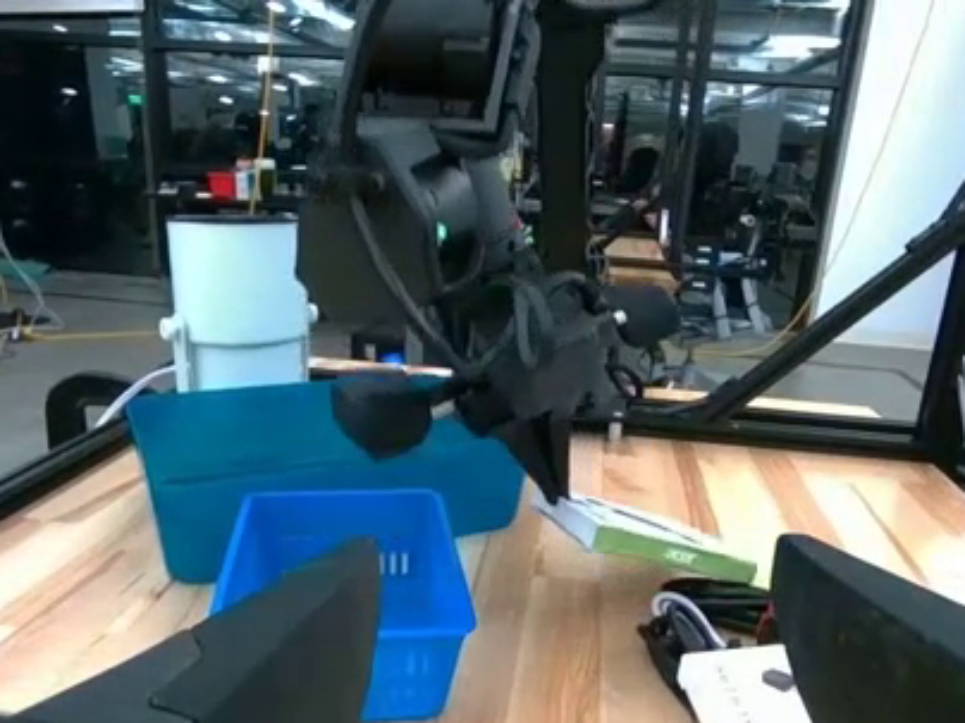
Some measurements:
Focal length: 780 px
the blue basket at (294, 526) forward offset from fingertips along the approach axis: 31 cm.
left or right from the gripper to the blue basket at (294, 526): Left.
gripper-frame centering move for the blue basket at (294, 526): 14 cm left; 15 cm down.
